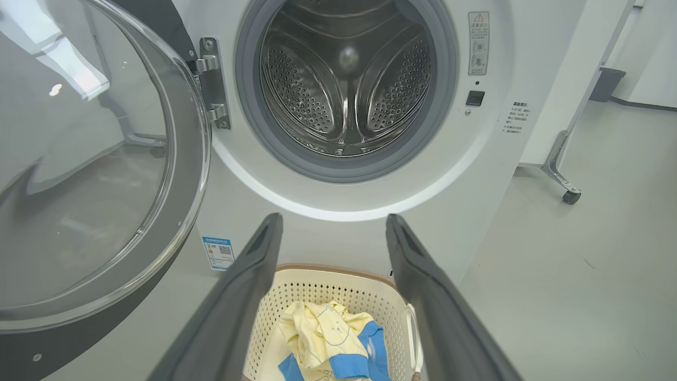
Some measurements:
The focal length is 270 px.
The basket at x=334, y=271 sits fifty-three centimetres from the camera.
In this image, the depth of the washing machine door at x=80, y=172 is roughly twenty-five centimetres.
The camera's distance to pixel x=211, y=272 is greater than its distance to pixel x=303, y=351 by twenty-two centimetres.
